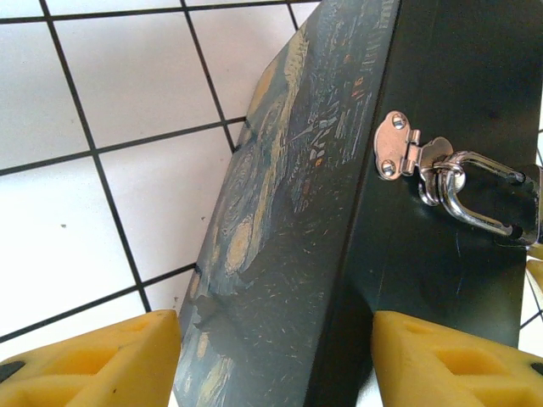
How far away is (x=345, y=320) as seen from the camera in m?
0.090

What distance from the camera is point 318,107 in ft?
0.470

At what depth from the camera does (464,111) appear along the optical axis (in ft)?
0.403

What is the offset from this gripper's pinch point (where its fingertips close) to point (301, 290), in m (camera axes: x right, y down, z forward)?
(0.008, -0.008, 0.010)

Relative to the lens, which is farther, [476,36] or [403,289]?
[476,36]

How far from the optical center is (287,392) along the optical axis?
9.2 centimetres

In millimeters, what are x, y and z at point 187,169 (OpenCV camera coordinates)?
(-64, -28, 259)

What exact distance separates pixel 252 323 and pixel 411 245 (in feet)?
0.210

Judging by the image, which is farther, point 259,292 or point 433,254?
point 259,292

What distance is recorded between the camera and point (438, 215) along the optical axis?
4.40 inches

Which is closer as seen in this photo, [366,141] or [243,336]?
[366,141]

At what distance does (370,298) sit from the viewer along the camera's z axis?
9.5cm

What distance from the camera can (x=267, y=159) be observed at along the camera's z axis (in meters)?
0.181

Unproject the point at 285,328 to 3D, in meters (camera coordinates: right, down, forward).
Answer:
(0.005, 0.038, 0.105)

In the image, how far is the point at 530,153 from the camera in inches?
5.49

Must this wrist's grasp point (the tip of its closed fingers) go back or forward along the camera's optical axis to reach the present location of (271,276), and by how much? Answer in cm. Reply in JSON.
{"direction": "forward", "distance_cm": 3.3}

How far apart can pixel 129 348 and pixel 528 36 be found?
0.192m

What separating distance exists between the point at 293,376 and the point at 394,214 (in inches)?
2.18

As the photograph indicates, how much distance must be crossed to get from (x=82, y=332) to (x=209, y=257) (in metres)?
0.097

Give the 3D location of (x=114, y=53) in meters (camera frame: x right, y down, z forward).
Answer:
(-0.116, -0.114, 0.249)

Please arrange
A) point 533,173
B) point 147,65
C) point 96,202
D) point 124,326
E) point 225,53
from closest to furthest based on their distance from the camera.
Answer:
point 124,326 < point 533,173 < point 96,202 < point 147,65 < point 225,53

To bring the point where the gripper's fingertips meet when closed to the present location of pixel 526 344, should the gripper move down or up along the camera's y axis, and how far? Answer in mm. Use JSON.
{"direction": "down", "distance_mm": 124}

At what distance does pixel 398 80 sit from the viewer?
0.109 meters

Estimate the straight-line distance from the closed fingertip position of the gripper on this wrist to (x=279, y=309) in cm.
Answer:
1.9

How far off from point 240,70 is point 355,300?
24.5 centimetres

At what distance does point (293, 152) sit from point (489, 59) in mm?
87

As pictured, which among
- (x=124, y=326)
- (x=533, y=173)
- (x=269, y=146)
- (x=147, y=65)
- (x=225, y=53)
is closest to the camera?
(x=124, y=326)
